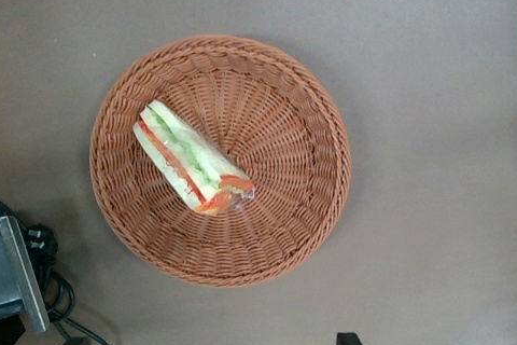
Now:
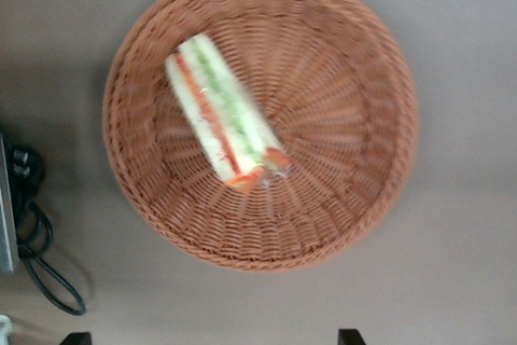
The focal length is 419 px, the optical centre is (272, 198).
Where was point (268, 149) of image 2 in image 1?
[223, 176]
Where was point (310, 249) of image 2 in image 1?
[291, 254]
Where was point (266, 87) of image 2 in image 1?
[218, 129]
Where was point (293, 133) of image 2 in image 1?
[251, 160]
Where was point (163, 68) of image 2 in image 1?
[132, 134]
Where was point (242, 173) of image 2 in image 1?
[207, 200]
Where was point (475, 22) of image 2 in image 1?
[373, 35]
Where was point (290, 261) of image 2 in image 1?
[276, 268]
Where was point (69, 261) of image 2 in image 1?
[93, 316]
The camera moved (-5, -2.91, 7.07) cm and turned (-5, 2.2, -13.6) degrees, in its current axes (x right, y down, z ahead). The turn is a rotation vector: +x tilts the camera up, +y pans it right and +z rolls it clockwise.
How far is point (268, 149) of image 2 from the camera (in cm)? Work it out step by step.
Match in image 1: (223, 176)
Lens distortion: small
Without the rotation = (223, 176) rotated by (5, -2.2, 13.6) degrees = (217, 126)
Shift in x = 217 - 268 = -51 px
Pixels from centre = 217 - 272 = -55 px
Depth = (focal length * move right - pixels from centre * move ahead) / shift = (419 * (-5) - (-55) * 7.07) / (-51) = (-2095 - (-388.85)) / (-51) = -1706.15 / (-51) = 33.5 cm
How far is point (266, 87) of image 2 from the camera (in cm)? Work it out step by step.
Match in image 1: (218, 129)
Lens distortion: small
Without the rotation = (218, 129) rotated by (5, -2.2, 13.6) degrees = (223, 78)
Shift in x = 223 - 266 = -43 px
Pixels from centre = 223 - 272 = -49 px
Depth = (focal length * move right - pixels from centre * move ahead) / shift = (419 * (-5) - (-49) * 7.07) / (-43) = (-2095 - (-346.43)) / (-43) = -1748.57 / (-43) = 40.7 cm
